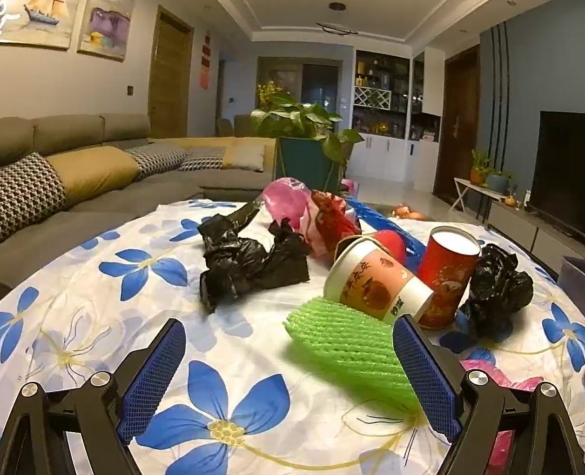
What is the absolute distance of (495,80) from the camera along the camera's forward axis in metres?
2.16

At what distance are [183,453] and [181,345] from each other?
0.08 meters

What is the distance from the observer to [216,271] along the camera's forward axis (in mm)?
250

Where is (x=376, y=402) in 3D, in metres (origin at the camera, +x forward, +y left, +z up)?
(0.160, -0.056, -0.109)

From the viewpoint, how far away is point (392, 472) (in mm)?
111

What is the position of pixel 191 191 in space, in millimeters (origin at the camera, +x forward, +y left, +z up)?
(1486, 553, 257)

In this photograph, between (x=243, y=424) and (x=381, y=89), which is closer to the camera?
(x=243, y=424)

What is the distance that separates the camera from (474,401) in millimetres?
56

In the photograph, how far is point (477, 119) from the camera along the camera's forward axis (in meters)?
2.76

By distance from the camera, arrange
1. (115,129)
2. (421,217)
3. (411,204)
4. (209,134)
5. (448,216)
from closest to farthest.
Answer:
(421,217) < (115,129) < (448,216) < (411,204) < (209,134)

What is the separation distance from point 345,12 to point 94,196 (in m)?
3.87

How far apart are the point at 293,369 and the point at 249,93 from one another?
16.710ft

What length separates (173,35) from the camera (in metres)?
2.43

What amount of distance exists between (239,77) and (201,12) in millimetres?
1746

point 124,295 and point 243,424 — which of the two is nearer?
point 243,424

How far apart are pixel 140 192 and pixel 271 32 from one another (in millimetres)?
4190

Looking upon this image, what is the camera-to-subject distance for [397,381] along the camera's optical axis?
0.15m

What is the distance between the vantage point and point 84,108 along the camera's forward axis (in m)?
1.46

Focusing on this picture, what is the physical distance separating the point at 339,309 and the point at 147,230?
0.923 ft

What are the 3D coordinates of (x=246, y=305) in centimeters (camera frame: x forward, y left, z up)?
(25.3, 4.2, -6.3)

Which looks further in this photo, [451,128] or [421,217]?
[451,128]

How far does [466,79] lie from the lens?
288.5cm

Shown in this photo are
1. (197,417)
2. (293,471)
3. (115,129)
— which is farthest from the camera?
(115,129)
